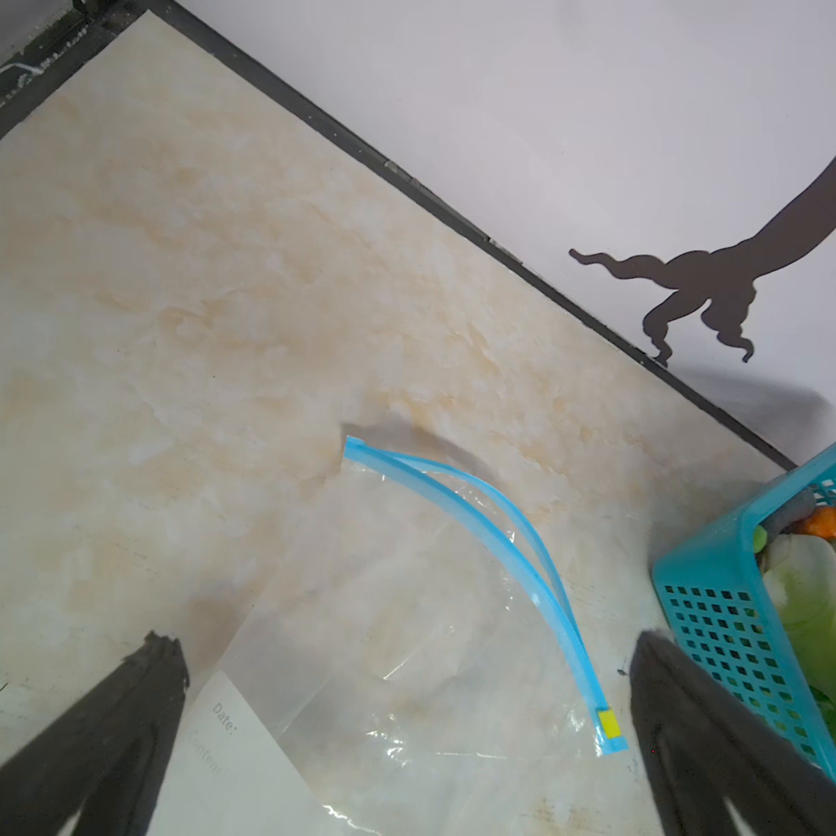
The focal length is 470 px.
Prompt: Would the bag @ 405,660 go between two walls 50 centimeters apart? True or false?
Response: True.

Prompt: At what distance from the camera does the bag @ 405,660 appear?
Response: 29 centimeters.

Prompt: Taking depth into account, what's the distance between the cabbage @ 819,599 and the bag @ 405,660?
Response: 36 centimeters.

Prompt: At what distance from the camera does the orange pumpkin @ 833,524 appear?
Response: 48 centimeters.

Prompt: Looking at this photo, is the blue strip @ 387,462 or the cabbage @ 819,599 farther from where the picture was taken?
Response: The cabbage.

